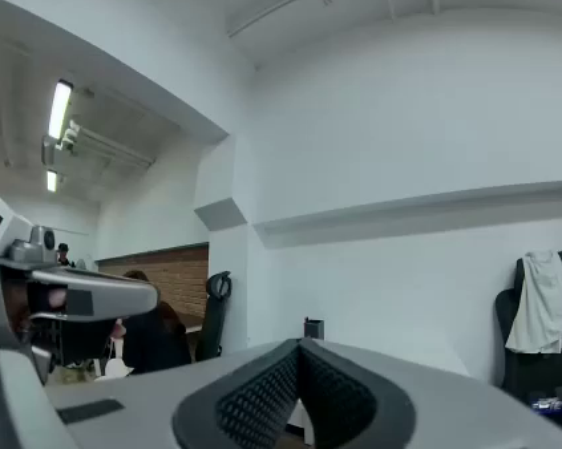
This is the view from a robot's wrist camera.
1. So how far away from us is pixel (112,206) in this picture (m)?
Approx. 3.751m.
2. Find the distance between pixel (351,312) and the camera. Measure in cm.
Approx. 102.5cm.
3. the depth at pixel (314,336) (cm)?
Approx. 96.5cm.
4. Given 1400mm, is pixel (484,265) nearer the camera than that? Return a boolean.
True
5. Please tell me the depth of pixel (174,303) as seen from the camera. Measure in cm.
Approx. 190.1cm.
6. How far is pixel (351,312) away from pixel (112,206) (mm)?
Approx. 5005mm.
